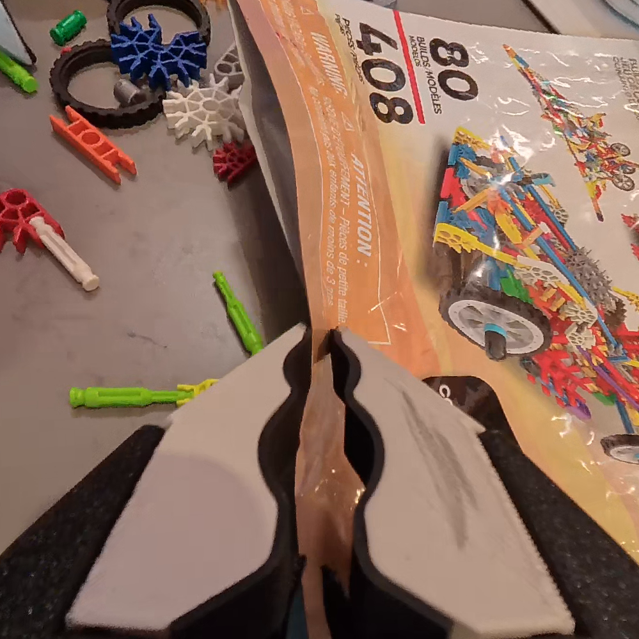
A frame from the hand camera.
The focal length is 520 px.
Input: Which is farther from the spot the photo was taken from, the spot at (108, 2) or the spot at (382, 567)?
(a) the spot at (108, 2) (b) the spot at (382, 567)
Output: a
Input: If I'm looking through this camera, how far away is the spot at (178, 254)?
(a) 11.5 cm (b) 6.7 cm (c) 3.9 cm (d) 19.7 cm
Output: d
Input: Tell me how much more distant the printed plastic toy bag located at (577, 277) is than the spot at (286, 215).
(a) 6.5 cm (b) 4.0 cm (c) 2.5 cm
Output: b
Input: Determine whether the spot at (68, 66) is positioned at a distance of less than 40 cm from the camera.
(a) Yes (b) No
Output: a
Input: Is the spot at (254, 426) at less than 5 cm from the camera?
(a) No (b) Yes
Output: a
Input: Estimate how far from the lens the spot at (572, 341) is.
(a) 9.5 cm (b) 19.4 cm (c) 4.7 cm (d) 2.3 cm
Output: b
Input: Estimate how far the spot at (108, 2) lies from the printed plastic toy bag located at (577, 277) in the physical scene.
(a) 15.1 cm (b) 24.3 cm
Output: b
